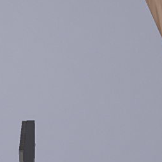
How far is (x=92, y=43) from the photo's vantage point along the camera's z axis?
0.720 ft

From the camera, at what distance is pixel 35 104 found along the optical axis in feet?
0.708

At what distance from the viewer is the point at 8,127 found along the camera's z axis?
0.700 ft

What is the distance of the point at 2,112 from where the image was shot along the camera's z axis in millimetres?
210

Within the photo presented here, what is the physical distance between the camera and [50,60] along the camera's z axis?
213 millimetres

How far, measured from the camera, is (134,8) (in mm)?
223
